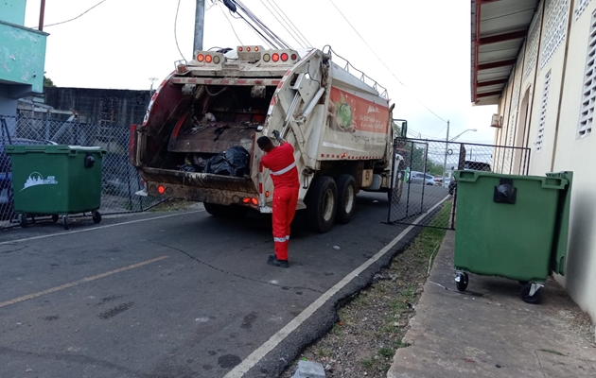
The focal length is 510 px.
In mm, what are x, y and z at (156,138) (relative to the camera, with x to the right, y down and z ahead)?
(-2205, -789, 7914)

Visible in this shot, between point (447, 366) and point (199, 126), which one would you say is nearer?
point (447, 366)

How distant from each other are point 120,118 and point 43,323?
17162 mm

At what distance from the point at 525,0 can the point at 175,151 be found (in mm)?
7599

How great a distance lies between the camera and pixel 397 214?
12391mm

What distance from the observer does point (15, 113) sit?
584 inches

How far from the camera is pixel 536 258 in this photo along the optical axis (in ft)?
16.6

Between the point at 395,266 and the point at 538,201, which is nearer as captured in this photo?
the point at 538,201

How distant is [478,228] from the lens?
5273 mm

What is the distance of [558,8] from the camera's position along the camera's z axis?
781 centimetres

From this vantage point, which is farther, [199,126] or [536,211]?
[199,126]

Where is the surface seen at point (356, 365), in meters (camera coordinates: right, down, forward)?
(0.42, 1.29, 3.70)

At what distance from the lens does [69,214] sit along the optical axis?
788 centimetres

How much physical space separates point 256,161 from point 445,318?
128 inches

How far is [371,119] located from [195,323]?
760 cm

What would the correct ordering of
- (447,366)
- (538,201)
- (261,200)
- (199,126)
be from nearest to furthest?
(447,366) < (538,201) < (261,200) < (199,126)

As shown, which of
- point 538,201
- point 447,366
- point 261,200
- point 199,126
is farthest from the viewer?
point 199,126

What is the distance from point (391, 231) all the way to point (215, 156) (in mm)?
3892

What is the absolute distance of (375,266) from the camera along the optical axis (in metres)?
6.65

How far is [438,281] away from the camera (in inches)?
234

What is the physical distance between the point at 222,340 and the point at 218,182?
3.52 meters

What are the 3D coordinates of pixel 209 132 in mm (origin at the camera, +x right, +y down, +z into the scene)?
(-1413, -899, 8109)

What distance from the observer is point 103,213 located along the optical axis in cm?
974
